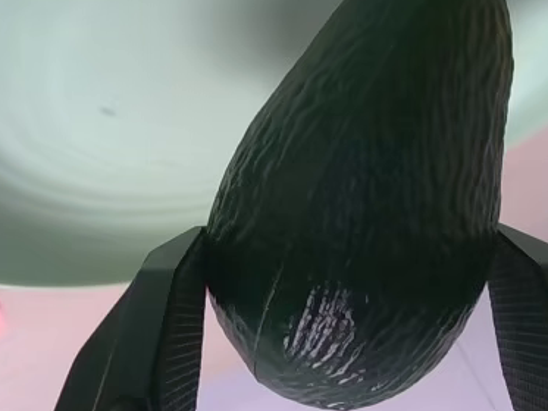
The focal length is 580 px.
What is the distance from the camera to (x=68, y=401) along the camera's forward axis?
0.082 m

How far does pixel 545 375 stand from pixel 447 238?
27 mm

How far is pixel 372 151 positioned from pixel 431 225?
0.65 inches

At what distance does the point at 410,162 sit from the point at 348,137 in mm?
11

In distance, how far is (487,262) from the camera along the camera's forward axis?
11.1 centimetres

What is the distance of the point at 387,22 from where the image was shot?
3.98 inches

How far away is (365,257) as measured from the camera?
0.100m

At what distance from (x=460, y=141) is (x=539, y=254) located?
0.087 feet

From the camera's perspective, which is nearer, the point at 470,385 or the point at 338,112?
the point at 338,112

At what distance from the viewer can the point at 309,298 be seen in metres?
0.104

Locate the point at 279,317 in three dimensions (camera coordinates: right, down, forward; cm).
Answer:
(0.1, 2.1, 10.7)

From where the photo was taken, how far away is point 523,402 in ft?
0.331

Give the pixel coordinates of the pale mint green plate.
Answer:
[59,78]

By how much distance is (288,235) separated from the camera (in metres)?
0.104

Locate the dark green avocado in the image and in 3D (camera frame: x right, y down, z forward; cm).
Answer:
(366, 195), at (1.6, -0.2, 9.9)

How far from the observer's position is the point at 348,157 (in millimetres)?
99

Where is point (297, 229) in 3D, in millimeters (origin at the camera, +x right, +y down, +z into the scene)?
(4, 4, 103)

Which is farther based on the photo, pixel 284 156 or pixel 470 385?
pixel 470 385
